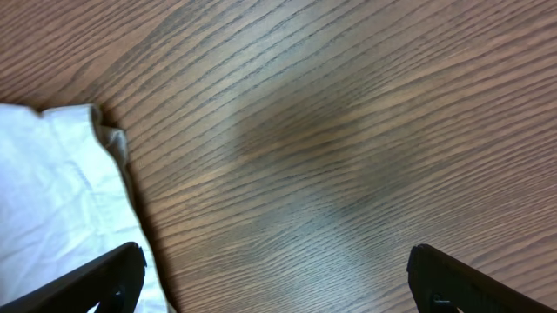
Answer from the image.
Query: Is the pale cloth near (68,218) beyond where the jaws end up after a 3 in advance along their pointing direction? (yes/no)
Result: yes
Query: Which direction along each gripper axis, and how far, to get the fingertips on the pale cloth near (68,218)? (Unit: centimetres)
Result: It's 18.8 cm to the left, 8.6 cm down and 13.3 cm forward.
